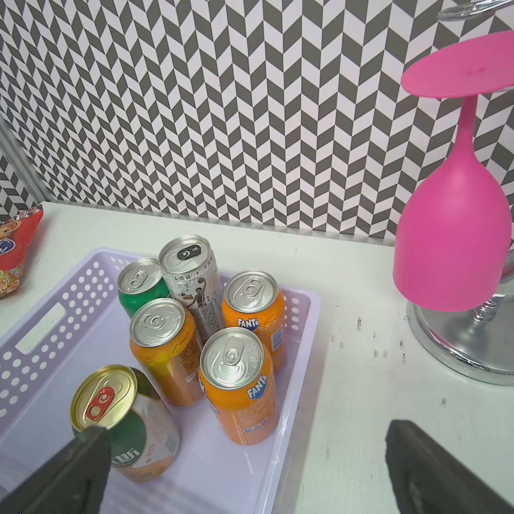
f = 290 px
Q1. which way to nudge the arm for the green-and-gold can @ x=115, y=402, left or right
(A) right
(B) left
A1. B

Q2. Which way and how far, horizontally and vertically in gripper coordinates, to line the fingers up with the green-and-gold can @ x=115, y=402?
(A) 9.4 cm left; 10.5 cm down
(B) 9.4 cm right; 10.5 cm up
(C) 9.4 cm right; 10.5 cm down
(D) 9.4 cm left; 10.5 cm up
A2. A

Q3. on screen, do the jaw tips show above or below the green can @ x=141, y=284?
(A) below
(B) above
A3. A

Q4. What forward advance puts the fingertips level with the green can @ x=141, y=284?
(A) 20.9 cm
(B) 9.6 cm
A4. A

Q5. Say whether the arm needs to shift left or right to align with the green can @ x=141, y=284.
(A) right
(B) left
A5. B

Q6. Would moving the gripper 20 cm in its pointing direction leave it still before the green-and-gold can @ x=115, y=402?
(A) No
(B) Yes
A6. A

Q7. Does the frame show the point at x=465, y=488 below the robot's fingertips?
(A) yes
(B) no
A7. A

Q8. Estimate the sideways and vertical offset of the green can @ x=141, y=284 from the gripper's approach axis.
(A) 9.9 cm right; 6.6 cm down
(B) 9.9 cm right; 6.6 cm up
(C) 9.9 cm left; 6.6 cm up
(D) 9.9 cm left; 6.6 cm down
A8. D

